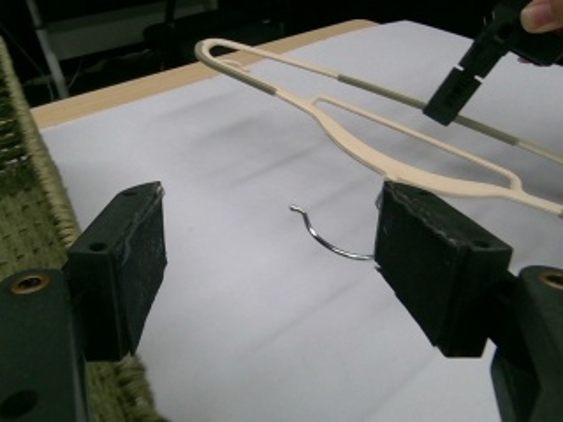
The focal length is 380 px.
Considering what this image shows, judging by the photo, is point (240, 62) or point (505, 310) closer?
point (505, 310)

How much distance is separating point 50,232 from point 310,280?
0.201 m

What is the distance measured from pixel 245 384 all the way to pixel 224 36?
1233 millimetres

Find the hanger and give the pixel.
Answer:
[368, 159]

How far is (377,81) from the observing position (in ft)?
1.659

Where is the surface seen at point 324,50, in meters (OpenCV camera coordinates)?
(0.063, -0.241, 0.579)

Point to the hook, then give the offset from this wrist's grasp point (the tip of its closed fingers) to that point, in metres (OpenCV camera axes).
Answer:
(328, 245), offset (0.034, 0.024, 0.179)

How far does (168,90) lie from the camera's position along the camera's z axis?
0.498 meters

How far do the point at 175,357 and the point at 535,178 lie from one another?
1.138 ft

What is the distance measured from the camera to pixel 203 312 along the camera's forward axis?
244mm

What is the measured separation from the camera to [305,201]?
0.328 m

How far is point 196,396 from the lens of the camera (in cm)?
20.6

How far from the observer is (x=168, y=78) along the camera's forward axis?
530 millimetres

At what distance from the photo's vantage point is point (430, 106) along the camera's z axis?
1.020 ft

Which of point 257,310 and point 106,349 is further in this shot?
point 257,310

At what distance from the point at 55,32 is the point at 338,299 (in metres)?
1.942

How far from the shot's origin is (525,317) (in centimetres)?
6.8

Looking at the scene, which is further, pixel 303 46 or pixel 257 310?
pixel 303 46

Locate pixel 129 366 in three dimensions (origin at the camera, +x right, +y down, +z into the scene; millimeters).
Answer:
(-35, 35, 84)
